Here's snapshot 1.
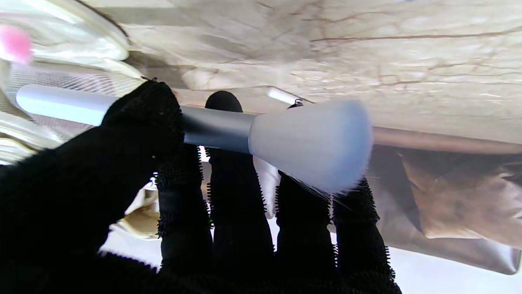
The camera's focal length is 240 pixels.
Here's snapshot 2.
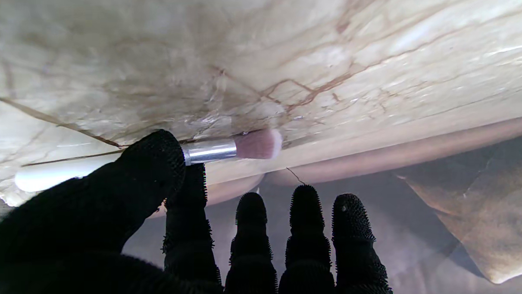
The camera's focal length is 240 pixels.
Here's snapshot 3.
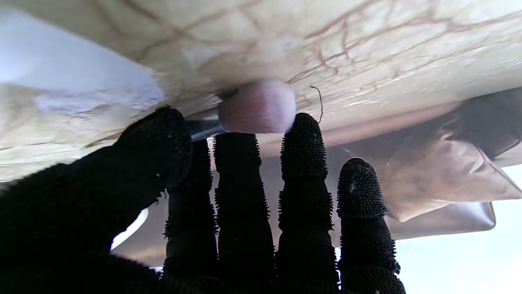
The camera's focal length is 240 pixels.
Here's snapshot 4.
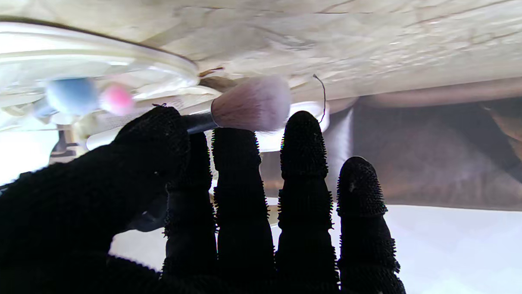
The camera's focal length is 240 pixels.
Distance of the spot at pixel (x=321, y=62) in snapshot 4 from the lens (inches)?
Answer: 7.9
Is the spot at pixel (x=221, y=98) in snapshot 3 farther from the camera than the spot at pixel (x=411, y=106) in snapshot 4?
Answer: no
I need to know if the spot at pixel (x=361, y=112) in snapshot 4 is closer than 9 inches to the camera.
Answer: no
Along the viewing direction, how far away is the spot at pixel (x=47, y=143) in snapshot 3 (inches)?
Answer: 3.9
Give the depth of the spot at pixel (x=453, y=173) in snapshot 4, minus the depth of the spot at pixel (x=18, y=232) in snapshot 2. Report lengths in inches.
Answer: 14.6
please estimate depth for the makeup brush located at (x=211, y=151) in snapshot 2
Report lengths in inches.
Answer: 4.7
